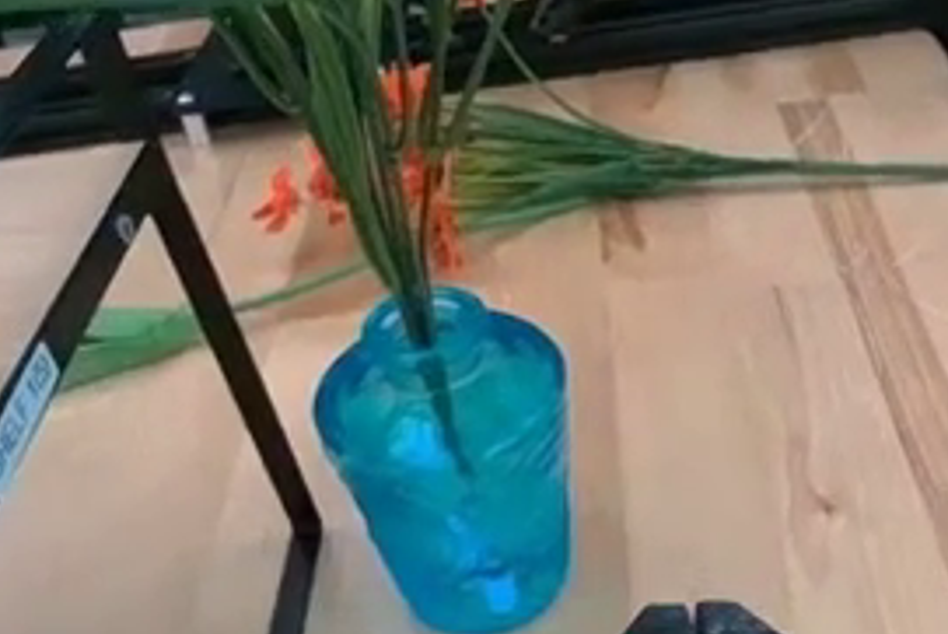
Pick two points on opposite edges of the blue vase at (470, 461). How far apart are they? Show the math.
Physical size ≈ 6.3 cm
Endpoints: (339, 466), (566, 458)
Size in pixels = √((566 - 339)² + (466 - 458)²) = 227 px
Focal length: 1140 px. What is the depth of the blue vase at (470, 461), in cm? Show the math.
Depth = focal length · physical size / size in pixels = 1140 · 6.3 / 227 = 31.6 cm
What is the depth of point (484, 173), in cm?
53.2
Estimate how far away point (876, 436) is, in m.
0.391
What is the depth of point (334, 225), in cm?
54.5
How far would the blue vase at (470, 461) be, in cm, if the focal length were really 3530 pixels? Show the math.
Depth = focal length · physical size / size in pixels = 3530 · 6.3 / 227 = 98.0 cm
